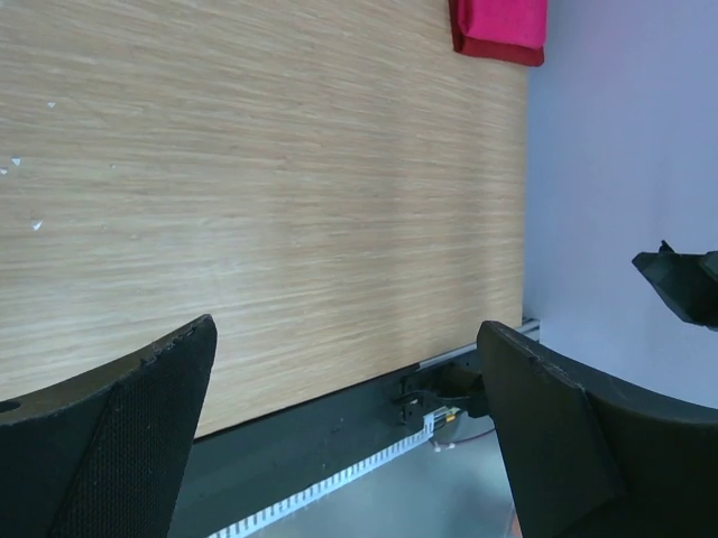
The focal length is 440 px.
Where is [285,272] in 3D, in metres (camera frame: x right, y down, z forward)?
(-0.084, 0.002, 0.496)

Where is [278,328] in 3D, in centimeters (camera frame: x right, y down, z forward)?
(-9.1, 6.5, 49.6)

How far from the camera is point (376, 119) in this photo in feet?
1.86

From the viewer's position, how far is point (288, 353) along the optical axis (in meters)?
0.51

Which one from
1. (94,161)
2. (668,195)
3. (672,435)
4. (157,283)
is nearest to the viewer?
(672,435)

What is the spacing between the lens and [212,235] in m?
0.44

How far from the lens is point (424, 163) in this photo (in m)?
0.64

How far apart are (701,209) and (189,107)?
0.75 meters

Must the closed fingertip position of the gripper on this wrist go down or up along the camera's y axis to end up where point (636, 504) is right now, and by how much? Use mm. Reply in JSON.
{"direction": "down", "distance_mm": 19}

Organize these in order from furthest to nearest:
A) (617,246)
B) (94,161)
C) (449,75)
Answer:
(617,246) → (449,75) → (94,161)

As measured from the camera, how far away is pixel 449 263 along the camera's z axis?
2.267 feet

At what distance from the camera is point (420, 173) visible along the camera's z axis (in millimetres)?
631

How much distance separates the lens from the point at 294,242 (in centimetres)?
50.1

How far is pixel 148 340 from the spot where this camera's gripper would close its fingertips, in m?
0.32

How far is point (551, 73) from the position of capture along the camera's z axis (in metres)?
0.83

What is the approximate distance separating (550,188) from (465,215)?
25.8 centimetres

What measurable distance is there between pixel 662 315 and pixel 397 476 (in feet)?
1.70

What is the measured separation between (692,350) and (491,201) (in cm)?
40.6

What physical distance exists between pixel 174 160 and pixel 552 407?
1.317 ft

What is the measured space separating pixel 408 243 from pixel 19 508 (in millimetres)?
581

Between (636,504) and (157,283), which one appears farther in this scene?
(157,283)

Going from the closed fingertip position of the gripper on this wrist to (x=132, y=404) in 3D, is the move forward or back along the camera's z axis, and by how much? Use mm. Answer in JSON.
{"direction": "back", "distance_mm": 58}

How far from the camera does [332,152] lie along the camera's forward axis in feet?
1.73

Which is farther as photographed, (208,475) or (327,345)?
(327,345)

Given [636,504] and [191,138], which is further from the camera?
[191,138]

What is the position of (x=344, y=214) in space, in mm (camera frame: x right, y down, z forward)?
(-19, -70, 546)

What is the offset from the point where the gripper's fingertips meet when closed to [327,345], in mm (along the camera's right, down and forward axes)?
(-37, 73, 394)
